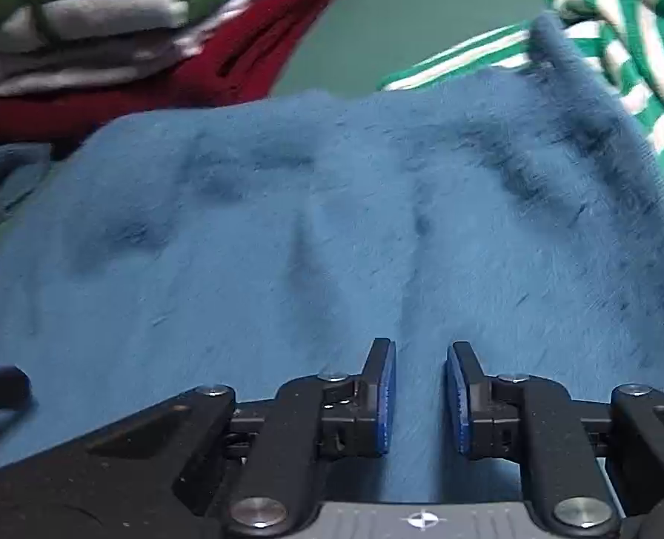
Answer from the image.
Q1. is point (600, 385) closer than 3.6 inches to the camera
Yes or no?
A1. No

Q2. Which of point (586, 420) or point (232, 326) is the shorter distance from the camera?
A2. Point (586, 420)

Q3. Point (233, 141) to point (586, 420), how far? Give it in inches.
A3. 8.5 inches

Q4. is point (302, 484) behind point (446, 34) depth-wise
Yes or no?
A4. No

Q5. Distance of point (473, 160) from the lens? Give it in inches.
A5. 8.1 inches

